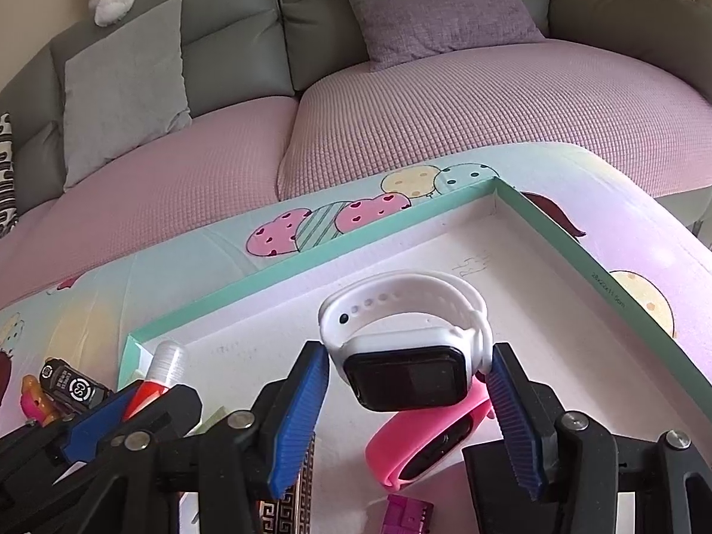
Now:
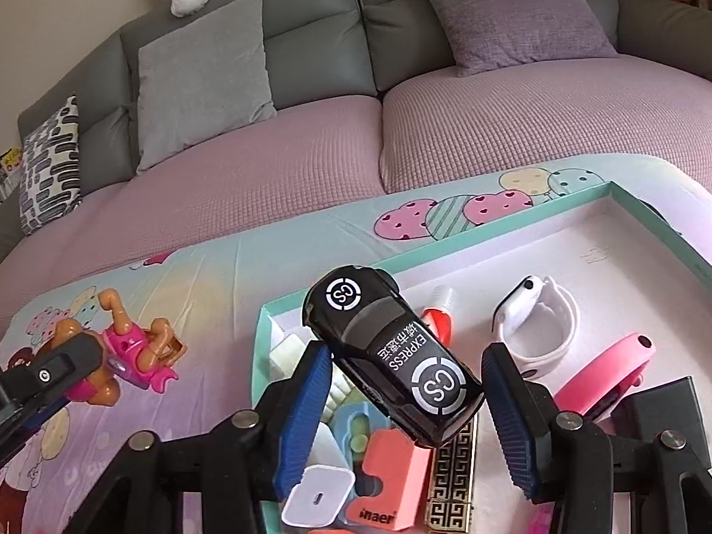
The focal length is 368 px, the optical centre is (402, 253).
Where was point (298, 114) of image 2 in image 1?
[212, 121]
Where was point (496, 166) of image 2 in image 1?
[390, 165]
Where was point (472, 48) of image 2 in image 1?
[385, 41]
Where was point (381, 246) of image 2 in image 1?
[249, 264]
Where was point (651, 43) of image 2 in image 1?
[583, 27]
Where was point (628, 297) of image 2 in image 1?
[506, 316]
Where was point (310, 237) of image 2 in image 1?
[191, 256]
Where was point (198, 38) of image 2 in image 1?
[118, 48]
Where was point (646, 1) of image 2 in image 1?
out of view
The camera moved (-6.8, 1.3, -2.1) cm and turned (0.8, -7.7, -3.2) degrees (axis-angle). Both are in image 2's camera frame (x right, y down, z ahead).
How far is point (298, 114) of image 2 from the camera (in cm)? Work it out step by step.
Match in image 1: (212, 121)
Lens distortion: too large to triangulate
Depth ~ 74.9 cm
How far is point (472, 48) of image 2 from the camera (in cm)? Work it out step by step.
Match in image 1: (385, 41)
Lens distortion: too large to triangulate
Depth ~ 67.3 cm
